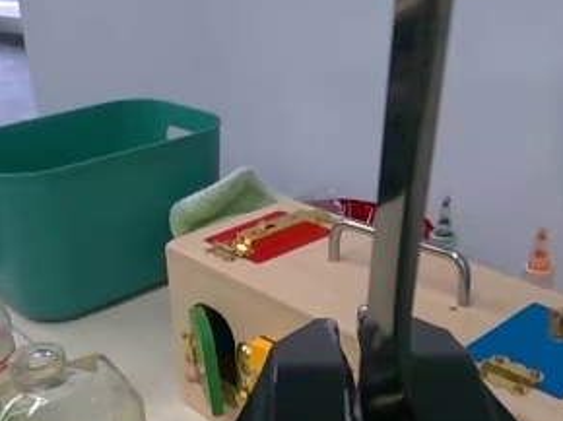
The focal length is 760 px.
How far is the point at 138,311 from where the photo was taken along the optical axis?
0.707m

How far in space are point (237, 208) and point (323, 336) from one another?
0.631 metres

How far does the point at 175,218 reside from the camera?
695mm

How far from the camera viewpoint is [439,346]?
0.079 m

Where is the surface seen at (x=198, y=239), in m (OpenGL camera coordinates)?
(-0.058, -0.021, -0.534)

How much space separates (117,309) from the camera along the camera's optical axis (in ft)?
2.332

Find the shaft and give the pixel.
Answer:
[424,57]

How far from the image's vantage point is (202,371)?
1.710 feet

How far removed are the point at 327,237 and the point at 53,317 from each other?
291 millimetres

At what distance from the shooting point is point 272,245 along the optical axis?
51.6cm

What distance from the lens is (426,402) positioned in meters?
0.070

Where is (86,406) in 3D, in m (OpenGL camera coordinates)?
(-0.102, -0.102, -0.388)

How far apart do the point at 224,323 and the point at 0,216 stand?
0.255 metres

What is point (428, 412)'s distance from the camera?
69mm
